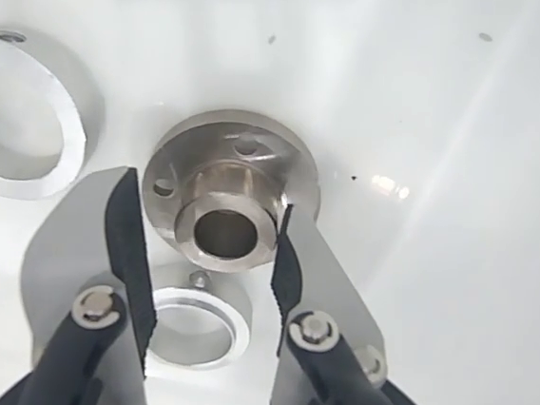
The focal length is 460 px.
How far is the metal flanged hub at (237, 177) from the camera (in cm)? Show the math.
Actual span ~ 4.8 cm
Endpoints: (172, 245), (286, 128)
Span in pixels = sqrt((286 - 172)**2 + (245 - 128)**2) = 163 px
Depth = focal length * actual span / span in pixels = 460 * 4.8 / 163 = 13.5 cm
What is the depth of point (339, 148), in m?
0.137
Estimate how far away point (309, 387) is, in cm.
8.1
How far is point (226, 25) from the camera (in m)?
0.120
